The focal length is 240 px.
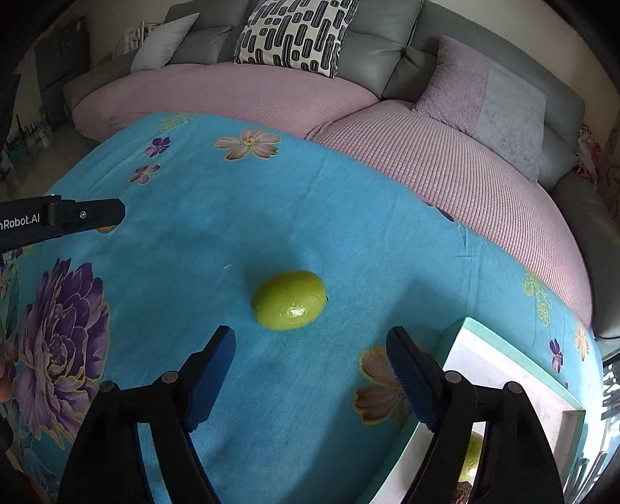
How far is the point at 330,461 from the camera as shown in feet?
0.38

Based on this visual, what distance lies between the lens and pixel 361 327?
170 millimetres

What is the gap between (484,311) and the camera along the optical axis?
186 mm

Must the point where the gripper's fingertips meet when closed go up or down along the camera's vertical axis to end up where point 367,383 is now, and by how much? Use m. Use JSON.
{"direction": "down", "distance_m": 0.045}

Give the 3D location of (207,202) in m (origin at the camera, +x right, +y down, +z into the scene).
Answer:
(-0.101, -0.063, 0.214)

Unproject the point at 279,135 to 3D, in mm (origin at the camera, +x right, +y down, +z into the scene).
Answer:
(-40, -181, 291)

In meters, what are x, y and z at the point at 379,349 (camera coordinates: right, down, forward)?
(0.052, 0.061, 0.162)

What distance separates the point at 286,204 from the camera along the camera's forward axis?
223 mm

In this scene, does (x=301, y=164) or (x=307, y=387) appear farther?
(x=301, y=164)

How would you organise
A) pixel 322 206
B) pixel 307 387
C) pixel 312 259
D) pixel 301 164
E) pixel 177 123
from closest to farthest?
pixel 307 387
pixel 312 259
pixel 322 206
pixel 301 164
pixel 177 123

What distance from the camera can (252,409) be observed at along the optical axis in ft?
0.42

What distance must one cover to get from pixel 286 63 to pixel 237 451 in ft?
2.86

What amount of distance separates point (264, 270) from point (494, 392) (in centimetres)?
16.9

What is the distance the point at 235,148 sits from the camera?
0.27m

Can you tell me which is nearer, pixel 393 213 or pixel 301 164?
pixel 393 213

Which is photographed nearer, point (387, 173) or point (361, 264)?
point (361, 264)

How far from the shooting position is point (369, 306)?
179 mm

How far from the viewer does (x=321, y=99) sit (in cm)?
45.0

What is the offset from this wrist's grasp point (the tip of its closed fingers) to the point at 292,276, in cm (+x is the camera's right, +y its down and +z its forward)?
(-1.2, -3.0, 2.2)

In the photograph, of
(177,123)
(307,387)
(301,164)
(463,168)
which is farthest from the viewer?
(463,168)

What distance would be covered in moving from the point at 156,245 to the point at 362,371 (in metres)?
0.20

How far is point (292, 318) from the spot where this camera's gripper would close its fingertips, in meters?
0.02

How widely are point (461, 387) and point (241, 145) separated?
1.056 ft

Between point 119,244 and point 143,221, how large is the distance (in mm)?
34

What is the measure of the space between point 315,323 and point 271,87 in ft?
1.76

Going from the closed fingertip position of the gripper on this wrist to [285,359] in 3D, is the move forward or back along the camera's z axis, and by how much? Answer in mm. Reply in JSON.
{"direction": "forward", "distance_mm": 21}

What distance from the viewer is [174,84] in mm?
460
